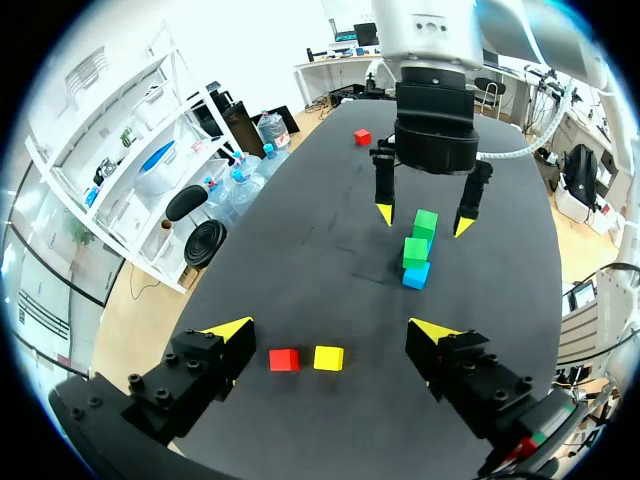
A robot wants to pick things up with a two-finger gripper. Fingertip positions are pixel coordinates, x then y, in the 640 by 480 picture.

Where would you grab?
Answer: [[394, 262], [436, 269]]

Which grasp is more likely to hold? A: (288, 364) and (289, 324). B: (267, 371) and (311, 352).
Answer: B

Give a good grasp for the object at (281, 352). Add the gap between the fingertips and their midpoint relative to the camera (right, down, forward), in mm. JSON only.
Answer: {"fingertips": [[277, 377], [300, 343]], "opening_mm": 62, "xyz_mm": [-57, 162, 256]}

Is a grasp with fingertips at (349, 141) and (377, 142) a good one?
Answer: Yes

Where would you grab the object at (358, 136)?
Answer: [[352, 145], [373, 136]]

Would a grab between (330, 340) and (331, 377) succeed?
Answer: Yes

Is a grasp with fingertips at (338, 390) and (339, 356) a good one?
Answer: No

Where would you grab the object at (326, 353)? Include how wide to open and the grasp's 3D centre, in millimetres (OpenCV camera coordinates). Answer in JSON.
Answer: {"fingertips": [[311, 357], [351, 360]], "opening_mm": 53, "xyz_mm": [2, 150, 247]}

